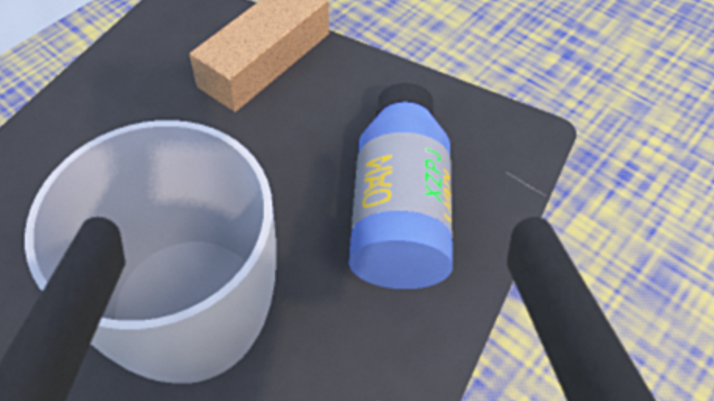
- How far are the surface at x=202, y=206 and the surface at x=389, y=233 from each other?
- 89 millimetres
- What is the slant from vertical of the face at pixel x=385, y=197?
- 66 deg
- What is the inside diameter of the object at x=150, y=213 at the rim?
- 83 millimetres
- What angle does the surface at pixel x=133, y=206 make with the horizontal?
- 84 deg
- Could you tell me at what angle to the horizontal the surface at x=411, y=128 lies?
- 4 deg
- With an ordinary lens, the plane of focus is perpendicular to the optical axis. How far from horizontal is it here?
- 34 deg
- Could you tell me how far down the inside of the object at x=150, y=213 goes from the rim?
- 80 millimetres
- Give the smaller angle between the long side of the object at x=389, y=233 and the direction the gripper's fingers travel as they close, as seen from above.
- 84 deg
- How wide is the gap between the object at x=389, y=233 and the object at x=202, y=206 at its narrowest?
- 35 millimetres
